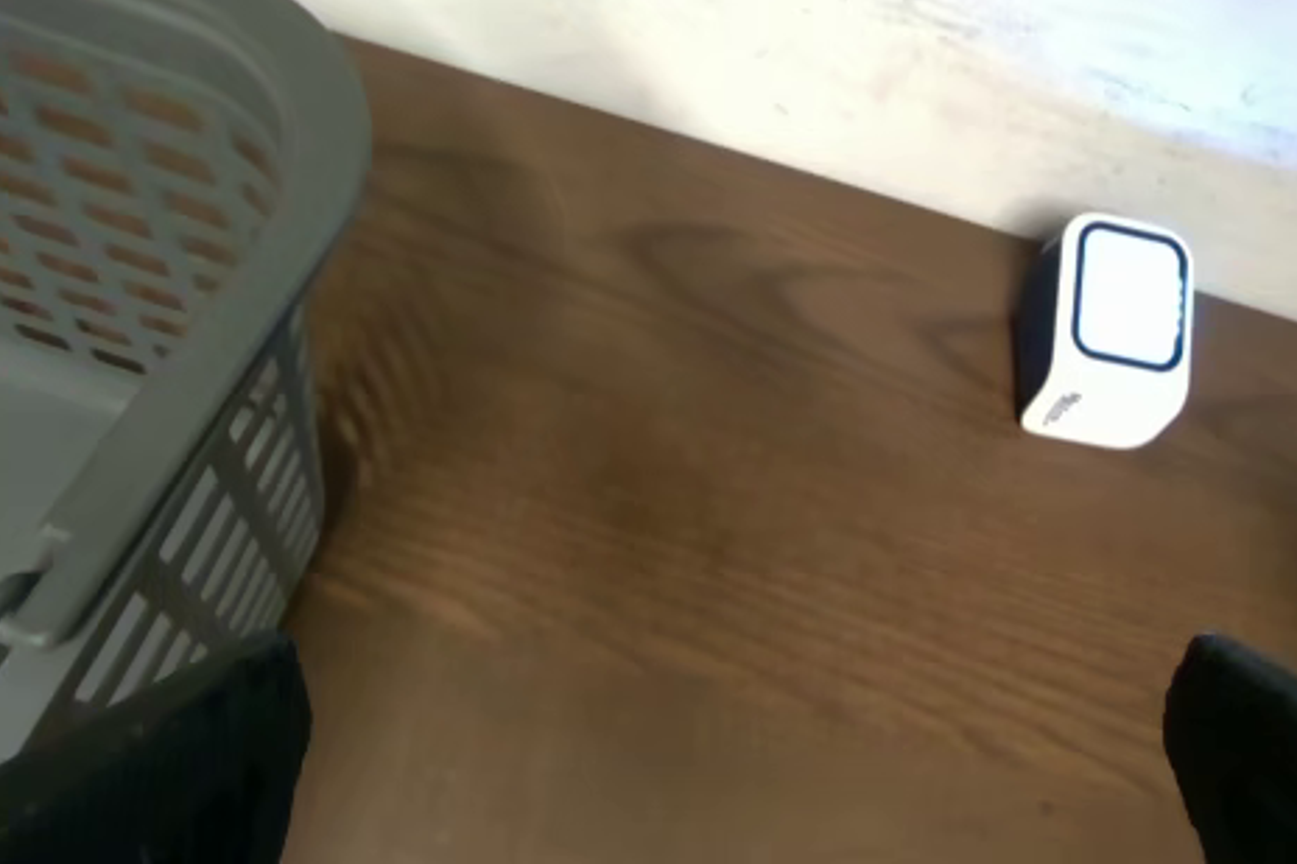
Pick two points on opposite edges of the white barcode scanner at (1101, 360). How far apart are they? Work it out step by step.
Real size ≈ 13.8 cm
Edges: (1097, 442), (1109, 215)
Size in pixels = √((1109 − 1097)² + (442 − 215)²) = 227 px
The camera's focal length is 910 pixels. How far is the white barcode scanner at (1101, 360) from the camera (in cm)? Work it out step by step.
Distance = focal length × real size / size in pixels = 910 × 13.8 / 227 = 55.3 cm
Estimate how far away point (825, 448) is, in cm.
53.5
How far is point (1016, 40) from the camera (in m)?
0.520
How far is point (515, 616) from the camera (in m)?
0.453
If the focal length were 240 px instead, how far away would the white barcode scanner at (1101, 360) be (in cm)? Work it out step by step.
Distance = focal length × real size / size in pixels = 240 × 13.8 / 227 = 14.6 cm
